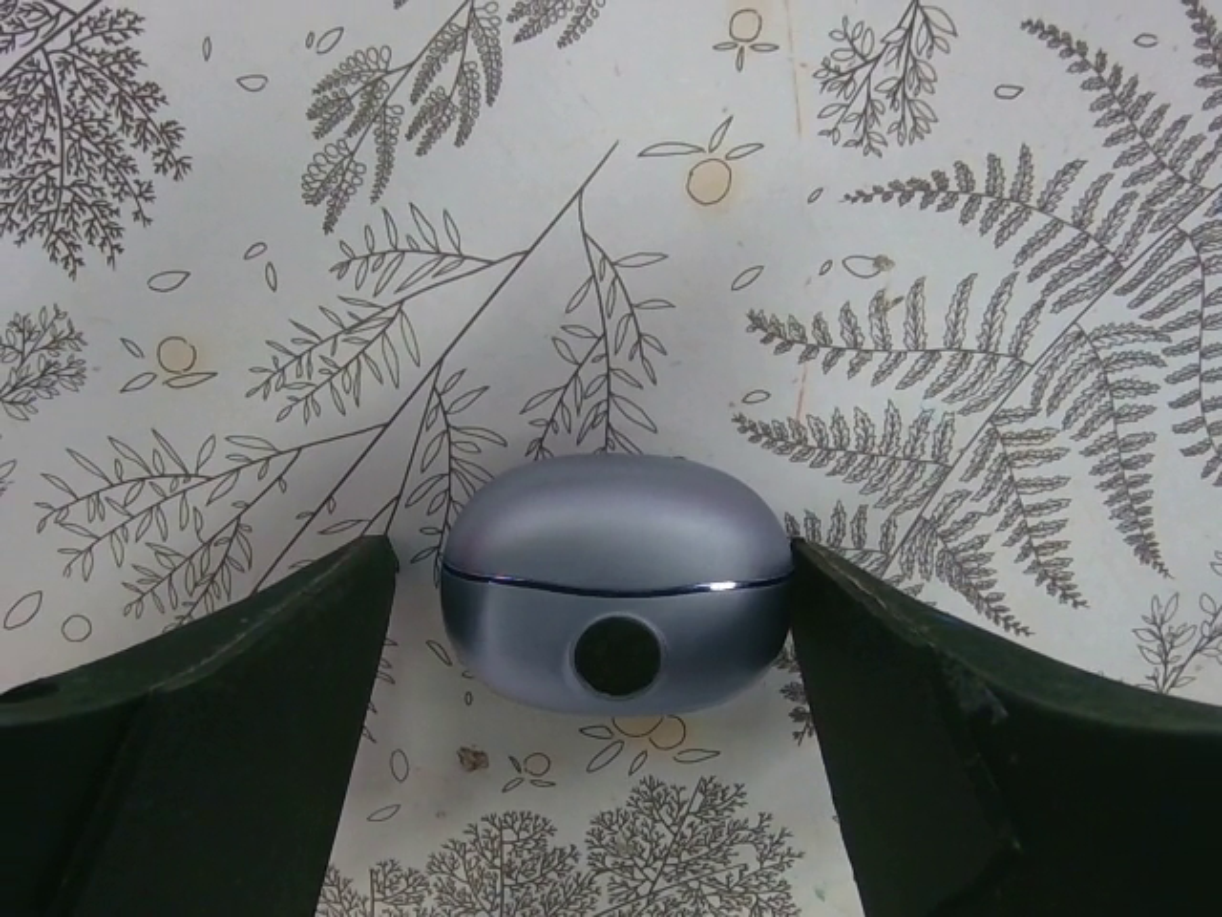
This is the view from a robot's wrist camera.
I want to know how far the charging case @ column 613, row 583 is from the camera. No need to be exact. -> Roughly 0.12 m.
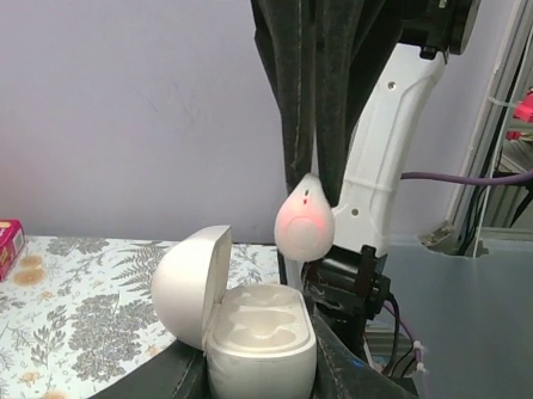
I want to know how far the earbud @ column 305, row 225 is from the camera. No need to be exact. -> Roughly 0.12 m.
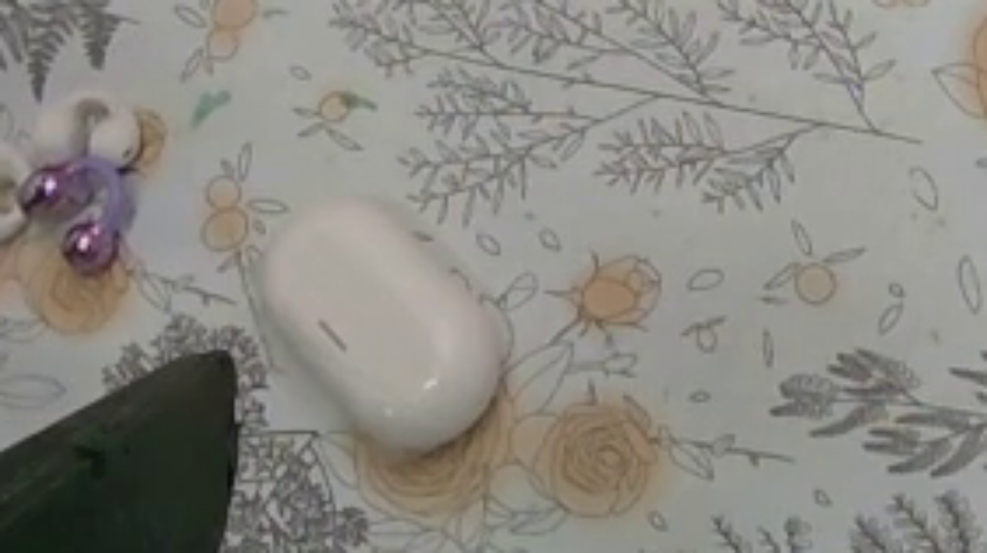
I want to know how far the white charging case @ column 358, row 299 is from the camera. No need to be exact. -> Roughly 0.32 m.
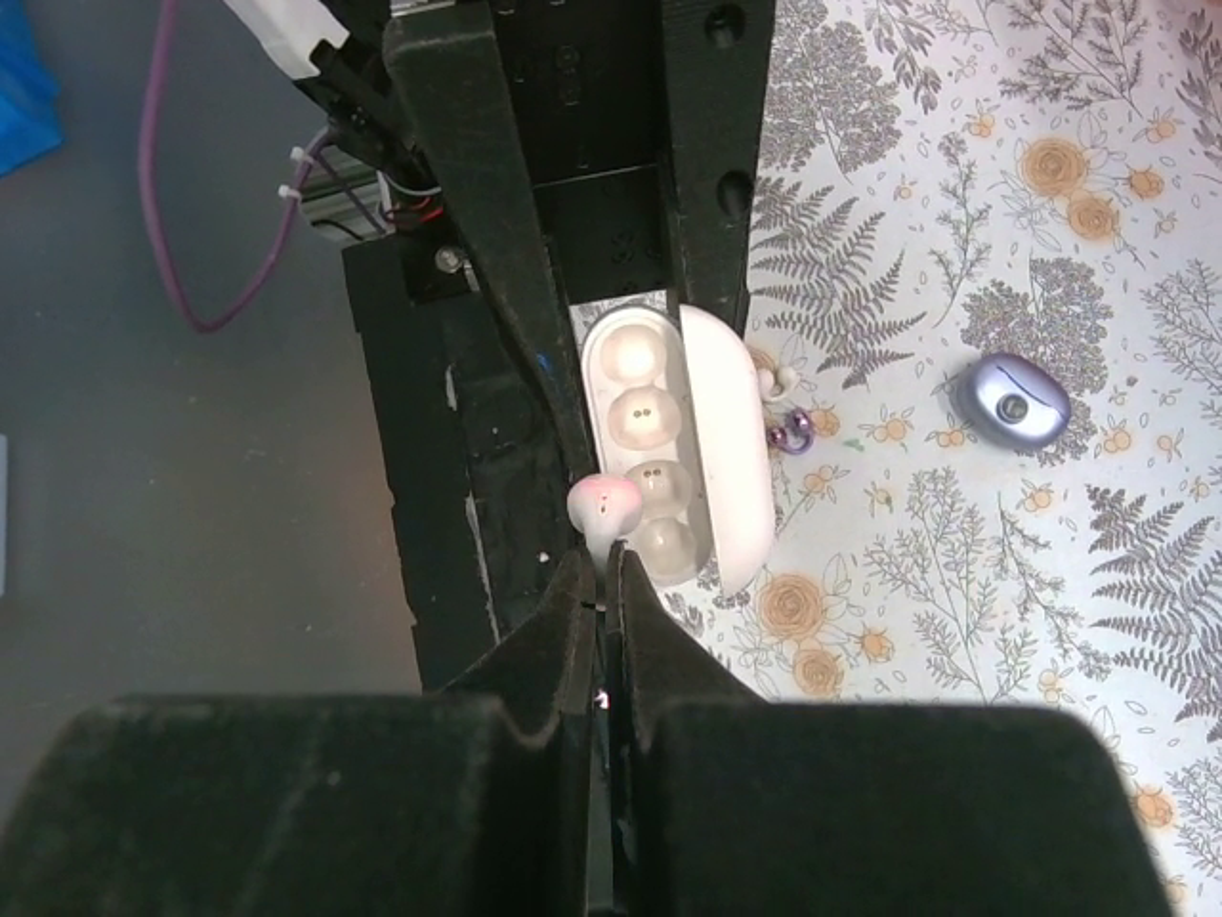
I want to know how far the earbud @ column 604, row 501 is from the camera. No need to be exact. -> Roughly 0.15 m.
